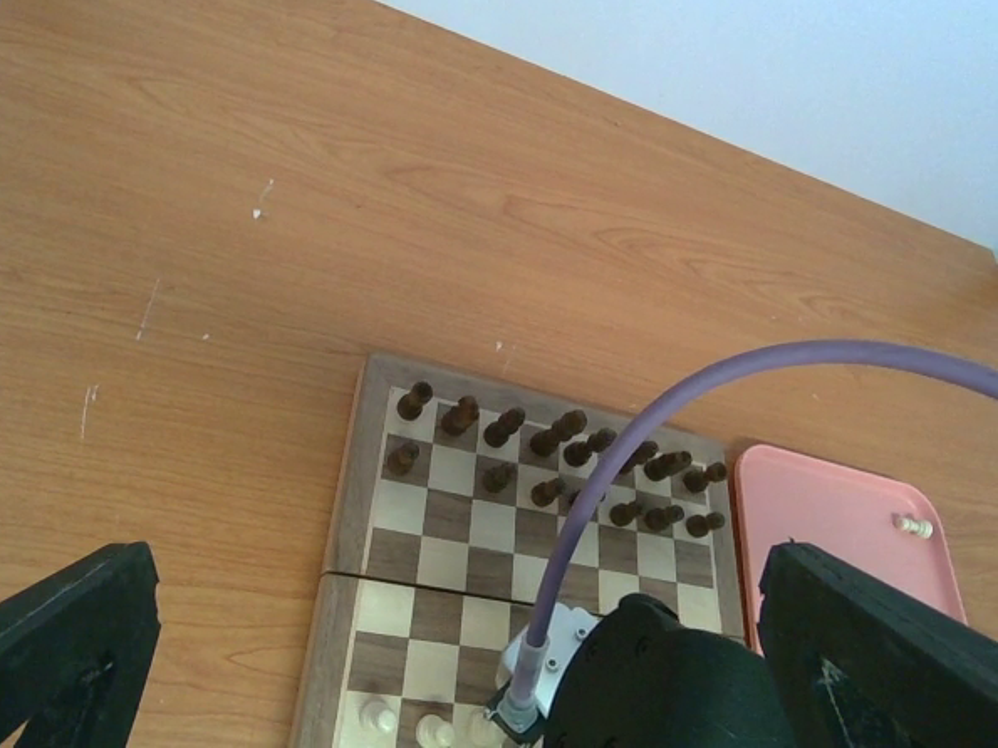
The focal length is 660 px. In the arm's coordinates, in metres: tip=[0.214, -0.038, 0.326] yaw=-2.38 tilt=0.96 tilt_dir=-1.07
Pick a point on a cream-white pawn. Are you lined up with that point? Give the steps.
Cream-white pawn: pixel (378, 715)
Where the gripper would land if lowered straight down: (259, 662)
Gap right in the picture: about 0.061 m
Gap up in the picture: about -0.025 m
Picture right, in the arm's axes = (cos(yaw), sin(yaw)) = (cos(-2.38), sin(-2.38)) = (-0.724, -0.690)
Picture up, in the arm's axes = (-sin(yaw), cos(yaw)) = (0.690, -0.724)
Move = gap right * picture right + gap up * picture up = 0.061 * (-0.724, -0.690) + (-0.025) * (0.690, -0.724) = (-0.061, -0.024) m
Target = tip + move = (0.214, -0.038) + (-0.061, -0.024) = (0.153, -0.062) m
Distance to move = sqrt((-0.061)^2 + (-0.024)^2) = 0.066 m
Lined up (within 0.02 m)? 0.066 >= 0.02, so no
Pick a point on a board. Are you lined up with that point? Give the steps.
Board: pixel (421, 534)
Where the gripper would land if lowered straight down: (259, 662)
Gap right in the picture: about 0.084 m
Gap up in the picture: about 0.072 m
Picture right, in the arm's axes = (cos(yaw), sin(yaw)) = (cos(-2.38), sin(-2.38)) = (-0.724, -0.690)
Picture up, in the arm's axes = (-sin(yaw), cos(yaw)) = (0.690, -0.724)
Move = gap right * picture right + gap up * picture up = 0.084 * (-0.724, -0.690) + 0.072 * (0.690, -0.724) = (-0.011, -0.110) m
Target = tip + move = (0.214, -0.038) + (-0.011, -0.110) = (0.203, -0.148) m
Distance to move = sqrt((-0.011)^2 + (-0.110)^2) = 0.111 m
Lined up (within 0.02 m)? 0.111 >= 0.02, so no
